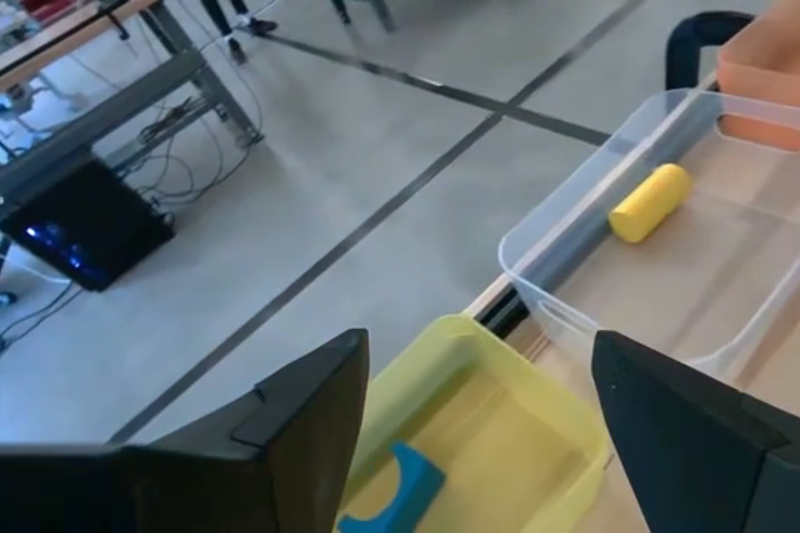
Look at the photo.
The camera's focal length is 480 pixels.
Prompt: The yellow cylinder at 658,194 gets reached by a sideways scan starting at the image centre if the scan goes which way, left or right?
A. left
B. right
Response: B

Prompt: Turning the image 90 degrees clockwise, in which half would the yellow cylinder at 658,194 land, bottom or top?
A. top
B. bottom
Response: B

